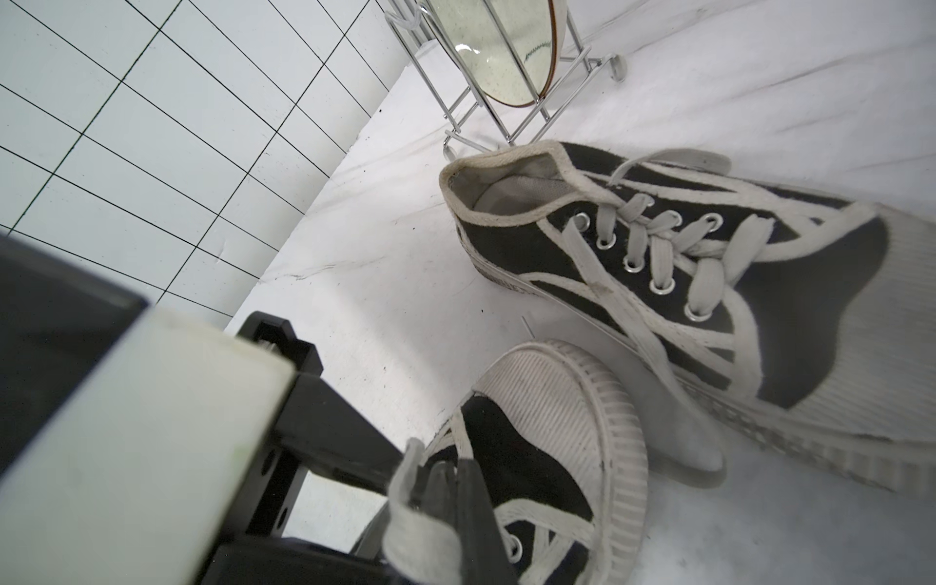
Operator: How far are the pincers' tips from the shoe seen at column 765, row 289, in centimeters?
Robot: 12.8
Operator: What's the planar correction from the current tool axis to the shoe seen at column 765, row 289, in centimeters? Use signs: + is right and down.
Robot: [11.4, -3.5]
